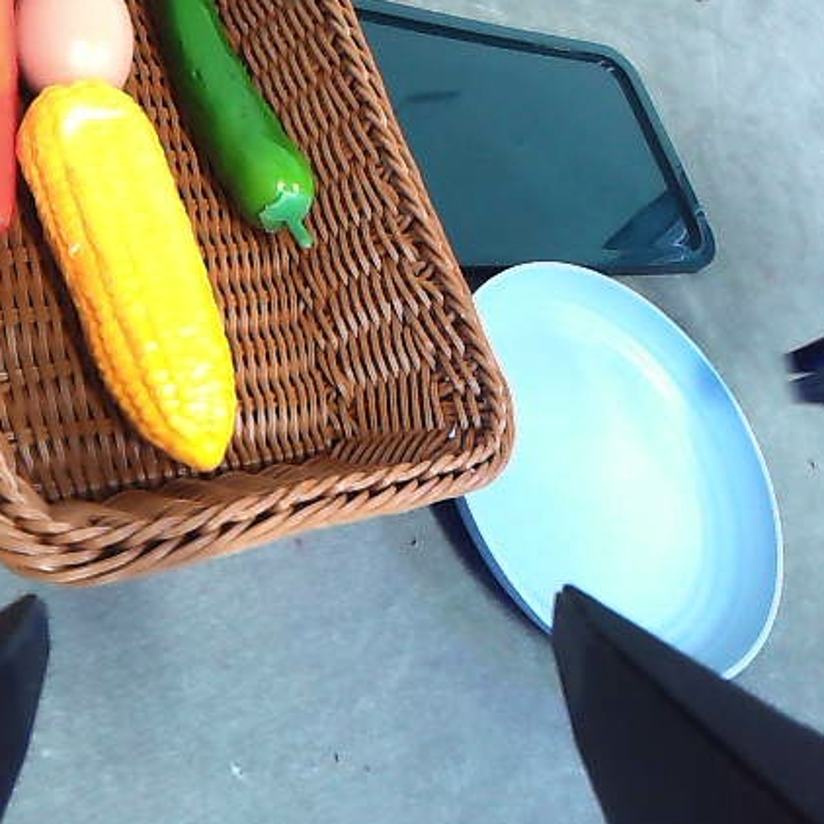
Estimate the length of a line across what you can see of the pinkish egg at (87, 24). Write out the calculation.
True size ≈ 4.1 cm
Opposite edges: (17, 28), (130, 23)
Size in pixels = √((130 - 17)² + (28 - 23)²) = 113 px
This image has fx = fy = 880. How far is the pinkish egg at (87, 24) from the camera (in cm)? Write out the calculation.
Distance = focal length × true size / size in pixels = 880 × 4.1 / 113 = 31.9 cm
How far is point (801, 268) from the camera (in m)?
0.619
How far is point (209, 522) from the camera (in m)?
0.242
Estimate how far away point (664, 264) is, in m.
0.527
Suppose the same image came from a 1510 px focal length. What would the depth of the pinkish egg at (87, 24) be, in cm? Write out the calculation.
Distance = focal length × true size / size in pixels = 1510 × 4.1 / 113 = 54.8 cm
